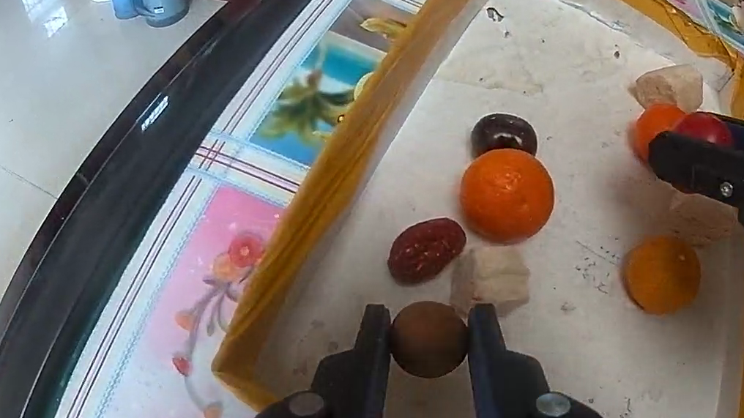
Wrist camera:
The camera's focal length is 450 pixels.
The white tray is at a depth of 25.8 centimeters.
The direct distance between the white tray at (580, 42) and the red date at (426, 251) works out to 18.4 centimeters.
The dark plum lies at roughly 18.2 centimeters from the camera.
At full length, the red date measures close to 3.0 centimeters.
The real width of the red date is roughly 2.0 centimeters.
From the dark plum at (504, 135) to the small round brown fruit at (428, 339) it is 9.9 centimeters.
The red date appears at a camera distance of 15.4 centimeters.
